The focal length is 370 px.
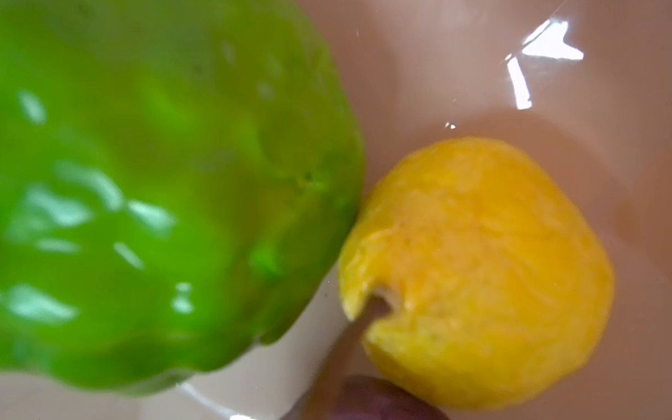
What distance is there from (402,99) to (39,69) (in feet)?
0.19

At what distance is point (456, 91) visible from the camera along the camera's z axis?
0.08 metres

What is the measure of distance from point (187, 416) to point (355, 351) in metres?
0.07

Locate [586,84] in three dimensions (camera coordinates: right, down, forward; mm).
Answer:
(52, -24, 76)

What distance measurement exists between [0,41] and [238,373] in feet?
0.30

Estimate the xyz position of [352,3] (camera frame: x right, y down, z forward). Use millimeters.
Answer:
(3, -37, 75)

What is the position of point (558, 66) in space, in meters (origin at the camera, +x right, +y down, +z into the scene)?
(0.046, -0.027, 0.077)

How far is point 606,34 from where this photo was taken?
7.5 centimetres

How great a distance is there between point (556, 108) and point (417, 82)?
0.098ft

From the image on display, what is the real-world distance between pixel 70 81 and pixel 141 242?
0.065 ft

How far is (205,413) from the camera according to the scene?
0.11 m

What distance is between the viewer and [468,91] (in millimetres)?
79

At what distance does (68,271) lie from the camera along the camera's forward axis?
0.05m

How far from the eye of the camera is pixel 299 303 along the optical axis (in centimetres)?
7.2

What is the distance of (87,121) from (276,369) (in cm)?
8.5

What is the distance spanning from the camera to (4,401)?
0.10m

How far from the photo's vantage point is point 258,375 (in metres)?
0.11

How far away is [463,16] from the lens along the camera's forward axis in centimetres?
7.8
